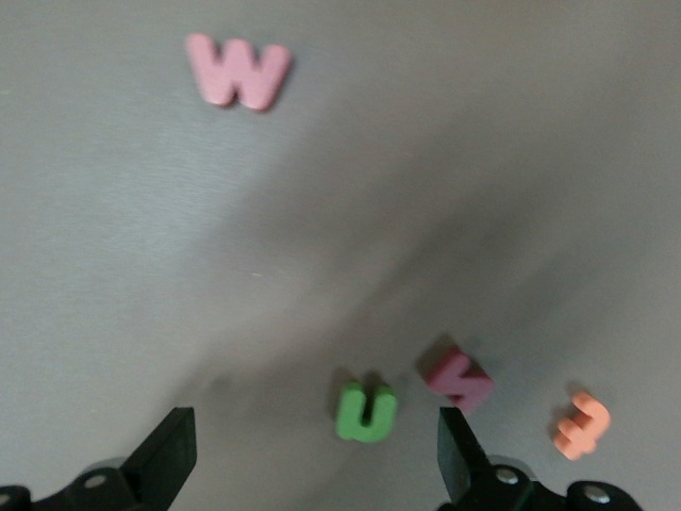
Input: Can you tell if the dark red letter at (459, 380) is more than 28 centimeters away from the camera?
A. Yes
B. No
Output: B. No
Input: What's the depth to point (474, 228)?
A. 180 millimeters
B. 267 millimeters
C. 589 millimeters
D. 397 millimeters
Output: A. 180 millimeters
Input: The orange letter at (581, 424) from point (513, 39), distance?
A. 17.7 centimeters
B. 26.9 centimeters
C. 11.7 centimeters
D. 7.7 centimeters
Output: A. 17.7 centimeters
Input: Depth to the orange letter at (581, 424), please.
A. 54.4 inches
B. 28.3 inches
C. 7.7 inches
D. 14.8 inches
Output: C. 7.7 inches
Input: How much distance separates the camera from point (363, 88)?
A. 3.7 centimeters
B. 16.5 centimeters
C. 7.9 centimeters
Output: B. 16.5 centimeters
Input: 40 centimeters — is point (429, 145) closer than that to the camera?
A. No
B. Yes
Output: B. Yes
